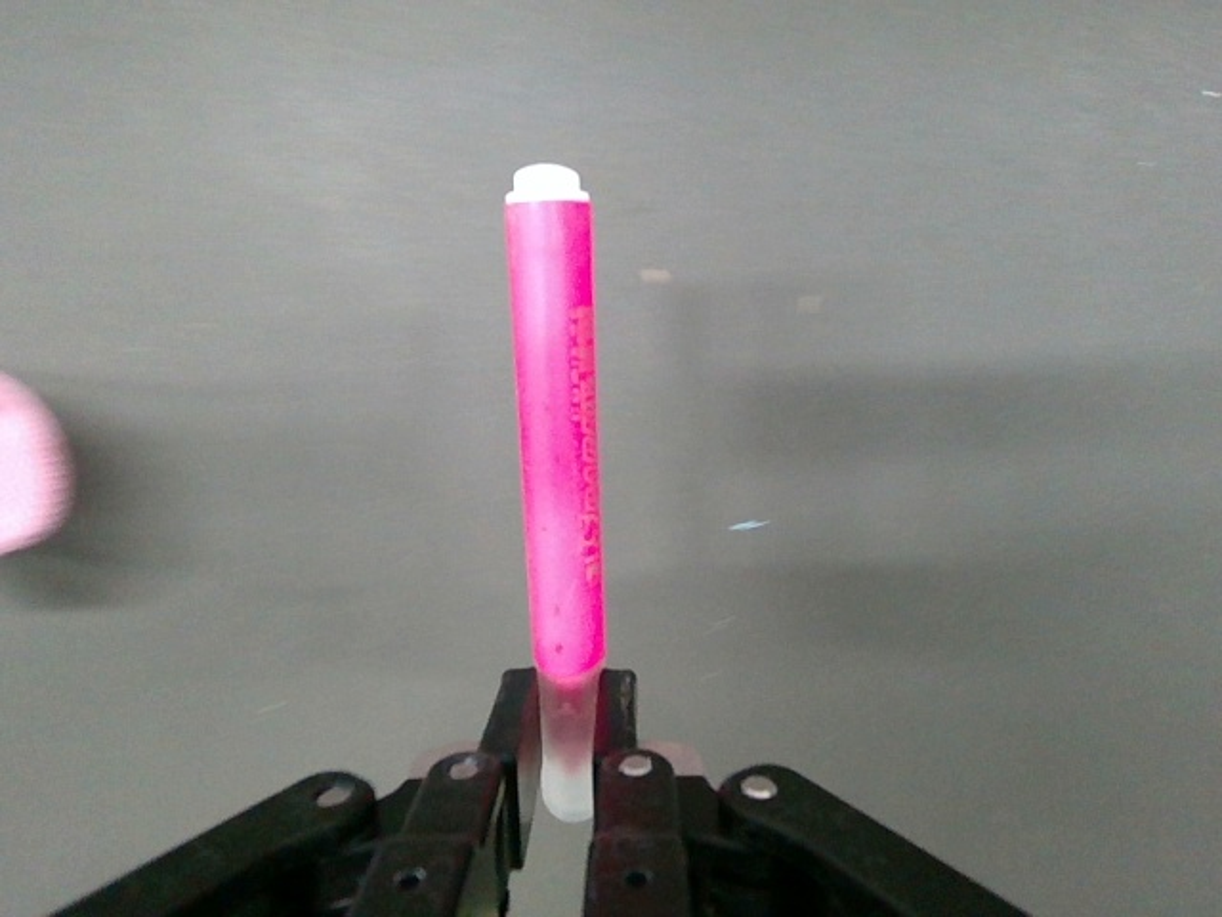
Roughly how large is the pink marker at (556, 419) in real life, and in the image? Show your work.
Actual size ≈ 13.7 cm
Endpoints: (546, 164), (574, 821)
Apparent size = √((574 − 546)² + (821 − 164)²) = 658 px
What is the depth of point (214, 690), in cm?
32.1
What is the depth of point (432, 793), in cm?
11.2
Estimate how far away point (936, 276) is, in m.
0.25
